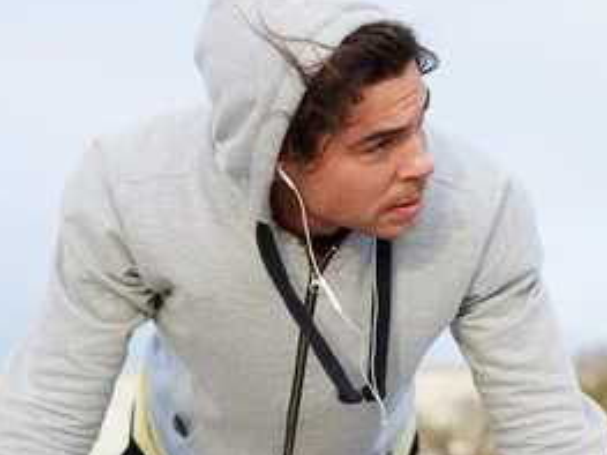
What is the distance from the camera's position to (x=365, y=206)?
9.70 feet

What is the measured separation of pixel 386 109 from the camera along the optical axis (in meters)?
2.85

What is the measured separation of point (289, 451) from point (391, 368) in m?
0.32

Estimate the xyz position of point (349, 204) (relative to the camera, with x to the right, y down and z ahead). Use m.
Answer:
(0.08, -0.04, 2.97)

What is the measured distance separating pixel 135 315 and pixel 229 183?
1.11 feet

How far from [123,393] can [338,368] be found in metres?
58.3

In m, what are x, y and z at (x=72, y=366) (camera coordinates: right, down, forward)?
(-0.42, 0.25, 3.23)

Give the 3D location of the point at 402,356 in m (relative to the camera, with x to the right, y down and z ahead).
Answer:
(0.19, 0.25, 3.35)

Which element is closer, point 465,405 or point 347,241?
point 347,241

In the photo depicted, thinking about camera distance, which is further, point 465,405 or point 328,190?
point 465,405

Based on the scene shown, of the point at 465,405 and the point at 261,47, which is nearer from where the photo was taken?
the point at 261,47

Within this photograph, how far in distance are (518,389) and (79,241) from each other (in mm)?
858

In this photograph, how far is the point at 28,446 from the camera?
10.4ft

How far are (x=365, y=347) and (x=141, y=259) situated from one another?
1.49ft

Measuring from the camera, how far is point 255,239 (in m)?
3.15

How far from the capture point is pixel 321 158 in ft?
9.61

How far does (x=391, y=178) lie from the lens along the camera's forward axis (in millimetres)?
2914

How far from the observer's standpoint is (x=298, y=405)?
11.1 ft

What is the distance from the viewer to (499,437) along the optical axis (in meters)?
3.29

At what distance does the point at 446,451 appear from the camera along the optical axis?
119 ft

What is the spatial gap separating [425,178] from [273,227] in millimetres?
345
